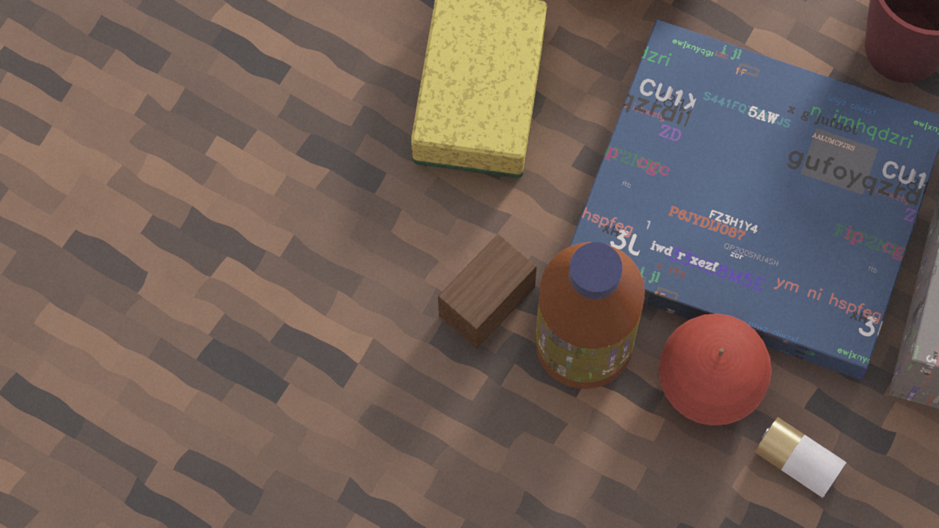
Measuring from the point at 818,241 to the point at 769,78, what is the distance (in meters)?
0.12

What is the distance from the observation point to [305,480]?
1346 millimetres

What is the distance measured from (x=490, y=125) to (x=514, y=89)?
0.03m

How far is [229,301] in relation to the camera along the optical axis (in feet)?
4.54

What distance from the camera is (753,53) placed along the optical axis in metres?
1.41

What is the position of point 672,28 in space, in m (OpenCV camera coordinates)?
(0.132, -0.153, 1.418)

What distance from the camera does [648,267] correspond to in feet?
4.47

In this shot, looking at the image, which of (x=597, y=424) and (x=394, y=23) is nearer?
(x=597, y=424)

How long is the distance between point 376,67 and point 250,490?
29.4 cm

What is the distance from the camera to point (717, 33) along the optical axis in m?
1.45

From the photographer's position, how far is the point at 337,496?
1.34 metres

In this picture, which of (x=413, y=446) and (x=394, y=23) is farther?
(x=394, y=23)

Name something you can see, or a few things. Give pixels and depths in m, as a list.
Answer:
- box (763, 194): 1.380 m
- bottle (588, 314): 1.258 m

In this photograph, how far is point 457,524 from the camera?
1.34 metres

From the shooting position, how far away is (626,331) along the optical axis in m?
1.28

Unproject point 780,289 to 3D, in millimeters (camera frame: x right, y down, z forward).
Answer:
(194, 16, 1359)

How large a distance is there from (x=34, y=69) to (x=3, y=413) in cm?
23.5

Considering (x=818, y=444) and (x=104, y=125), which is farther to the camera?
(x=104, y=125)
